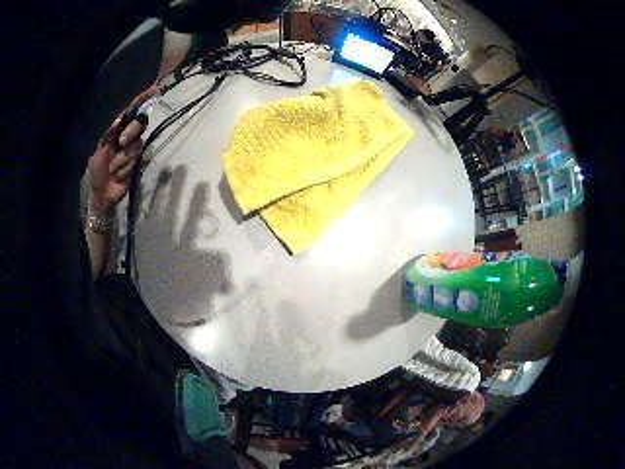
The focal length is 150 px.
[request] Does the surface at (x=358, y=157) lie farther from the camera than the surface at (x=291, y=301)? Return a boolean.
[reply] true
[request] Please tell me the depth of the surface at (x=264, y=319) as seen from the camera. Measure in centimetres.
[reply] 13
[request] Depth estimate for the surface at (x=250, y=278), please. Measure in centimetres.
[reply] 13
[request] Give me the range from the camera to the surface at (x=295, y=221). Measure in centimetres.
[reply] 14
